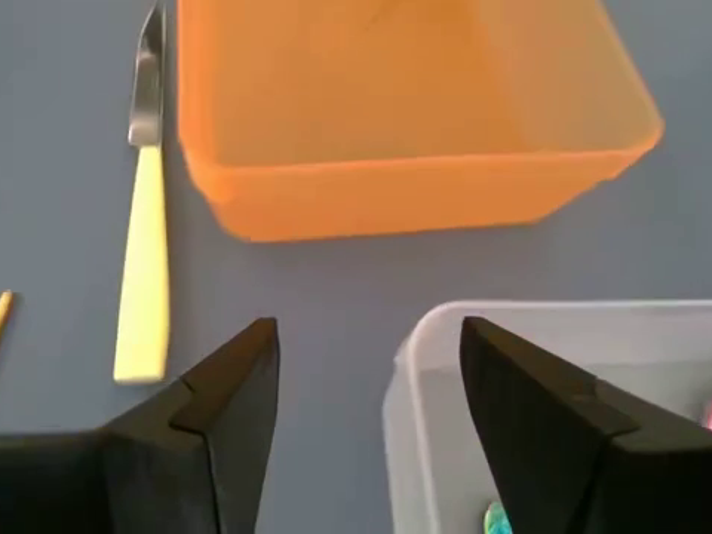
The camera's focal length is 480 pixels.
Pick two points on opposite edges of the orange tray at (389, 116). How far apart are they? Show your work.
Physical span: about 18.9 cm
Edges: (178, 120), (660, 120)
Span in the image = 660 - 178 = 482 px
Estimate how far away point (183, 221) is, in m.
0.229
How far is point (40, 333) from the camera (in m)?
0.201
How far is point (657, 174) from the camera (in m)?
0.269
